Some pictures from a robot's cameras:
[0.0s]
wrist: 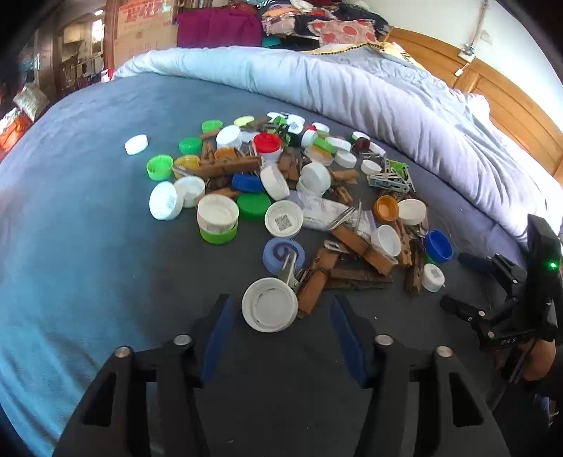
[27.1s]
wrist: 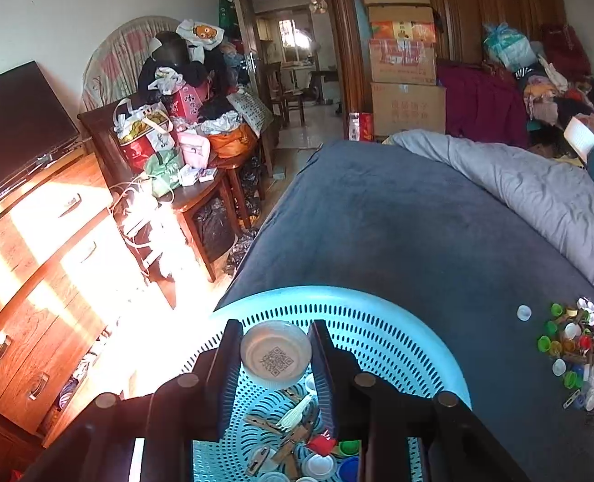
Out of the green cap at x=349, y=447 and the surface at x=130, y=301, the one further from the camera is the surface at x=130, y=301.
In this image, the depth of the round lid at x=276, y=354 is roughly 4 inches.
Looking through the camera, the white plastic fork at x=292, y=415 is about 13 inches away.
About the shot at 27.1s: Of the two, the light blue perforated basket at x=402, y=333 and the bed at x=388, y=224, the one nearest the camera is the light blue perforated basket.
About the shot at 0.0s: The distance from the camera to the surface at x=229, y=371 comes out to 4 inches.
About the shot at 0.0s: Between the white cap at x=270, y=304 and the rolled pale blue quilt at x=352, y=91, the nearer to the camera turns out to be the white cap.
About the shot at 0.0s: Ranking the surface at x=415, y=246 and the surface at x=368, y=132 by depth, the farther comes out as the surface at x=368, y=132.
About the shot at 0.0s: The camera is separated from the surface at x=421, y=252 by 7 inches.
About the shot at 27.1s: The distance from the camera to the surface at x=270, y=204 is 76 inches.
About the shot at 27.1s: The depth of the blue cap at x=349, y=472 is 9 inches.
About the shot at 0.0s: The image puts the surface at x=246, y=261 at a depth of 6 inches.
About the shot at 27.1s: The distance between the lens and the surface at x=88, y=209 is 28 inches.
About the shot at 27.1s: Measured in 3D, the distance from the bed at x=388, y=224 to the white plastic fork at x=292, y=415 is 20 inches.
